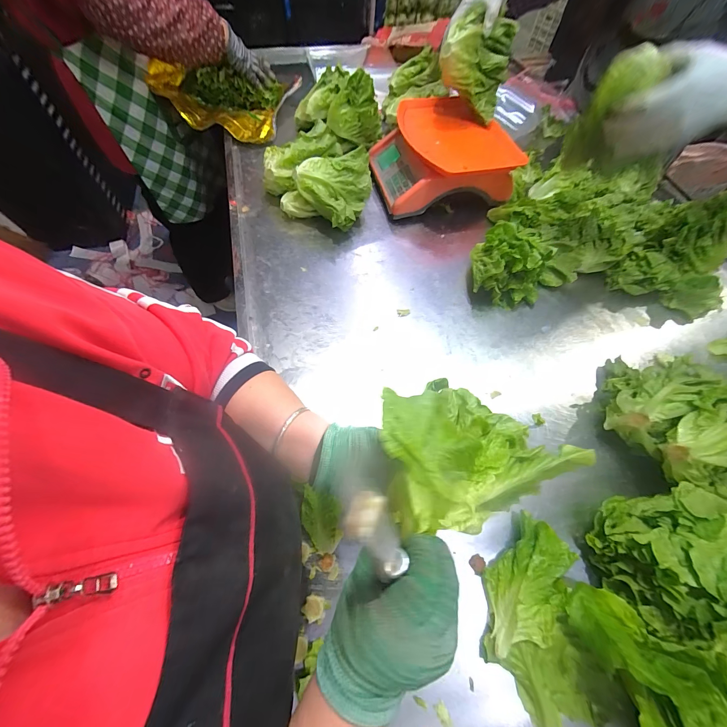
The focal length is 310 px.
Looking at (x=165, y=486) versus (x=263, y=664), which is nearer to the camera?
(x=165, y=486)

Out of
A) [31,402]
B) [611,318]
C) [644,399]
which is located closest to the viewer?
[31,402]

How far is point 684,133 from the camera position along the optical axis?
0.43 meters

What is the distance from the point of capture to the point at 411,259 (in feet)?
2.21

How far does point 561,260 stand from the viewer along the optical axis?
25.31 inches

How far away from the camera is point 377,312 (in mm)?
595

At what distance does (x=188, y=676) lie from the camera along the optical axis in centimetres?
16.0

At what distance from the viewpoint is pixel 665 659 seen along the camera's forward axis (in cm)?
28.3

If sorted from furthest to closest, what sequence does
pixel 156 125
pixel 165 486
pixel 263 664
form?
pixel 156 125 → pixel 263 664 → pixel 165 486

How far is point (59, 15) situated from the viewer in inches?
25.84

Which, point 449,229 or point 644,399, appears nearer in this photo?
point 644,399

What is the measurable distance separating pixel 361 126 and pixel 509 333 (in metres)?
0.65

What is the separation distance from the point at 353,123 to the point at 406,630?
0.98 m

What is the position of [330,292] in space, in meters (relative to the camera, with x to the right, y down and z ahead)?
(-0.067, -0.142, 0.615)

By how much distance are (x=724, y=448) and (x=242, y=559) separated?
536 millimetres

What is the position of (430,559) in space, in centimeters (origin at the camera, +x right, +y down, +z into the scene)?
(4.1, 12.0, 18.9)

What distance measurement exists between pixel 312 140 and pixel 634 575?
91.6 cm

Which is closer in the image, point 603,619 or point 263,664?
point 263,664

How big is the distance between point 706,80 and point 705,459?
1.572ft

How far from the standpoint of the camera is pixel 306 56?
1.14 m

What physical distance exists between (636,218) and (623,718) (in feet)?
2.90

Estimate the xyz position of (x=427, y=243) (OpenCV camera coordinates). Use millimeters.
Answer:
(146, -273, 700)

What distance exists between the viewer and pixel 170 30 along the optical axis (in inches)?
26.11
